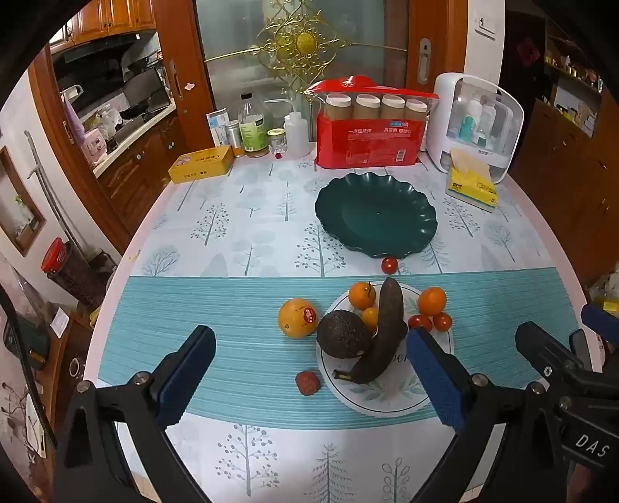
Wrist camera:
Checking: how far is the red lychee-like fruit at (308,383) from the empty dark green scalloped plate at (375,215)? (in cm) Leave out the unit. 33.4
which is nearer, the white organizer at (476,124) or the dark overripe banana at (381,333) dark overripe banana
Depth estimate for the teal placemat at (217,310), please. (in cm) Leave out the unit. 35.2
Which sits further from the lens, the yellow tin at (201,165) or the red lychee-like fruit at (308,383)? yellow tin
Give the depth of the yellow tissue pack at (470,182) relative to the camera. (in cm) Leave out the unit. 44.6
Where along the depth axis is the point at (178,139), counting from the camera? (in cm) Leave out the unit. 162.0
